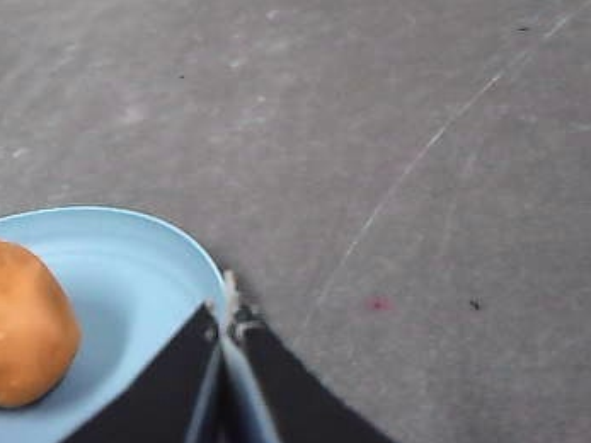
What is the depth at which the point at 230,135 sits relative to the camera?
44.5cm

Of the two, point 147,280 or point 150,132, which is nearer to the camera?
point 147,280

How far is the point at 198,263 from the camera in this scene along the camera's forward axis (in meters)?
0.32

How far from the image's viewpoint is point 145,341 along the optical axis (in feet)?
1.02

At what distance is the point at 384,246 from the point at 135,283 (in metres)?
0.11

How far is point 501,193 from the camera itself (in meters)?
0.36

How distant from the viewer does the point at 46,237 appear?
361 mm

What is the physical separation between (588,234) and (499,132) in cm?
8.8

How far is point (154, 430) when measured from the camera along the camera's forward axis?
8.6cm

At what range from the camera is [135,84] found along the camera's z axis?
0.53 metres

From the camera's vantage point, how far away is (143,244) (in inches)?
13.56

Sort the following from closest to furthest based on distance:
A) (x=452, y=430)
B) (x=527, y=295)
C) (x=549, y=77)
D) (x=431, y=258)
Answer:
1. (x=452, y=430)
2. (x=527, y=295)
3. (x=431, y=258)
4. (x=549, y=77)

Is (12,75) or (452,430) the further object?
(12,75)

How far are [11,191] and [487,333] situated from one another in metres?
0.28

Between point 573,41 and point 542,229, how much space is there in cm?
17.8

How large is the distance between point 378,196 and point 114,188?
0.484 ft

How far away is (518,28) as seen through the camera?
0.49 metres

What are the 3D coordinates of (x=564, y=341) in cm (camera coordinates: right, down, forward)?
(9.5, 4.2, 28.6)

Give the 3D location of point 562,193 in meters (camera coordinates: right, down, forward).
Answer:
(0.117, -0.013, 0.353)

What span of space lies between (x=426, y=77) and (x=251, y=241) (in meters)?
0.17

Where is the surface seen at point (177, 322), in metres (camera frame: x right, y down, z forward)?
(-0.048, 0.042, 0.314)

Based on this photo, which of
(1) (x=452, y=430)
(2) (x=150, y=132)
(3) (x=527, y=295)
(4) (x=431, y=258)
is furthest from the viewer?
(2) (x=150, y=132)

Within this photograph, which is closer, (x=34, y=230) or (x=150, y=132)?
(x=34, y=230)
